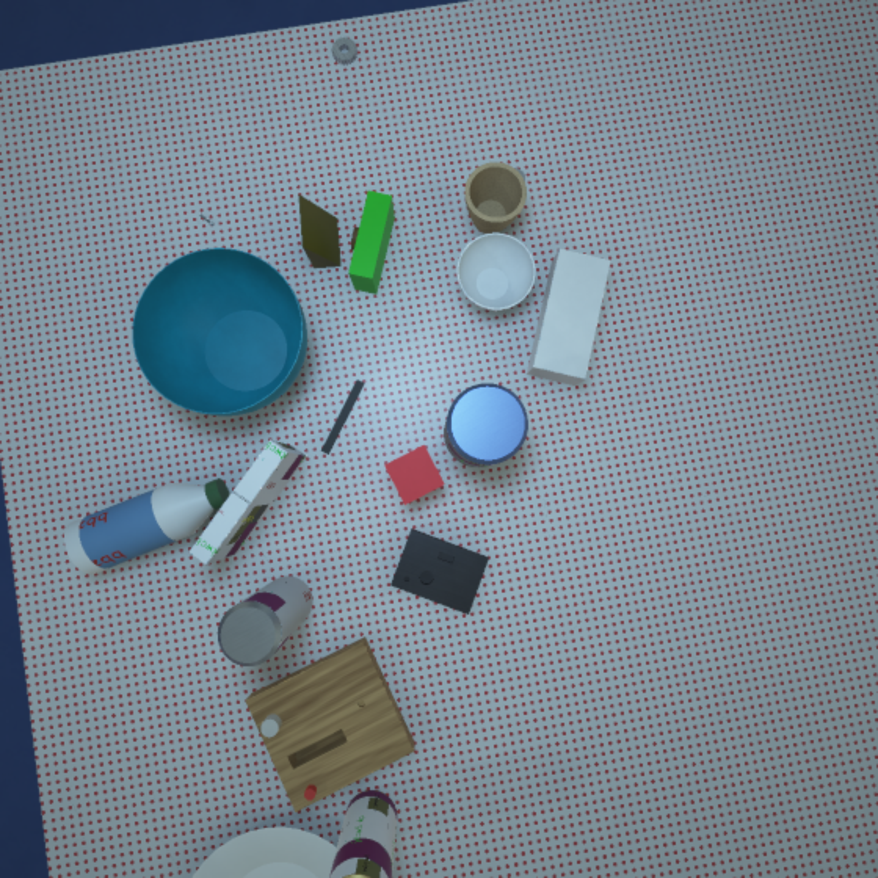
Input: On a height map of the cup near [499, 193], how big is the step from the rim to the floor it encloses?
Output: About 49 millimeters
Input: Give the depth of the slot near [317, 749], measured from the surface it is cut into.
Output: About 19 millimeters
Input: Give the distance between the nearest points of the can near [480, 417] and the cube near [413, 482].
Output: About 21 millimeters
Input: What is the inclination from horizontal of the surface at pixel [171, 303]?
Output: About 73 deg
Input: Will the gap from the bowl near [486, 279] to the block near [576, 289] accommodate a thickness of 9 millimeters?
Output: Yes
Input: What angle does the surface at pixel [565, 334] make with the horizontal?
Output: About 0 deg
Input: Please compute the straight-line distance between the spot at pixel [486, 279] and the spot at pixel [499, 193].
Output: About 93 millimeters
